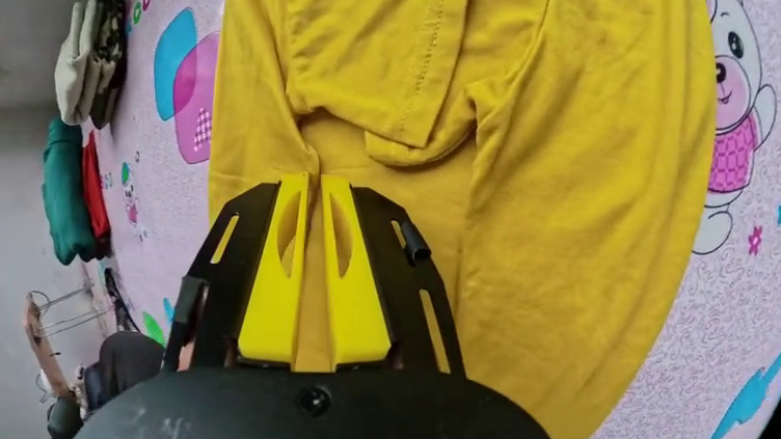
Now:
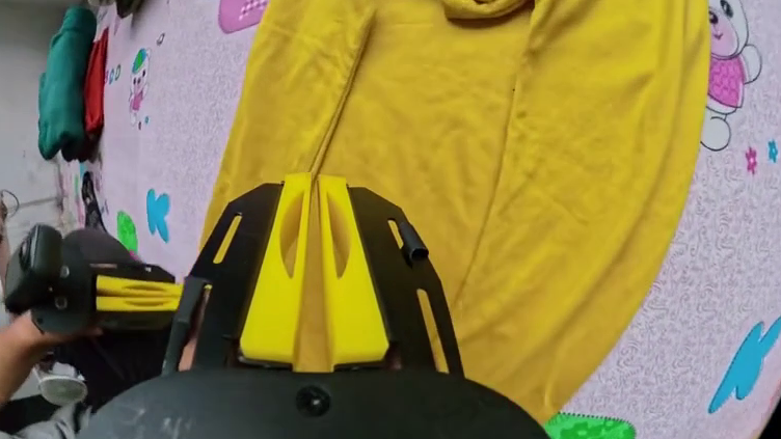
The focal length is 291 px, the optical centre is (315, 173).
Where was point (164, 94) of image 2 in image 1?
[154, 214]
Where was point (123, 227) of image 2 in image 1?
[150, 326]
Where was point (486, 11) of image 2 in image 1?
[422, 159]
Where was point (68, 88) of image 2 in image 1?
[68, 201]
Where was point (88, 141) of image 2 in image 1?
[101, 245]
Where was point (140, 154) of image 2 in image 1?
[148, 265]
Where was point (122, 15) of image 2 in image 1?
[99, 126]
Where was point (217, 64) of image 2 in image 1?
[189, 195]
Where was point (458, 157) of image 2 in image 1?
hidden
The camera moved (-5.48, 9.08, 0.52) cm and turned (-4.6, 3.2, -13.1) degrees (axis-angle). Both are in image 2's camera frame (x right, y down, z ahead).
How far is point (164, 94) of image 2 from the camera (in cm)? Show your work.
Match in image 1: (154, 214)
Lens distortion: too large to triangulate
Depth by eye ≈ 40.5 cm
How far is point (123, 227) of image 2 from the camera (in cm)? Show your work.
Match in image 1: (150, 326)
Lens distortion: too large to triangulate
Depth by eye ≈ 54.5 cm
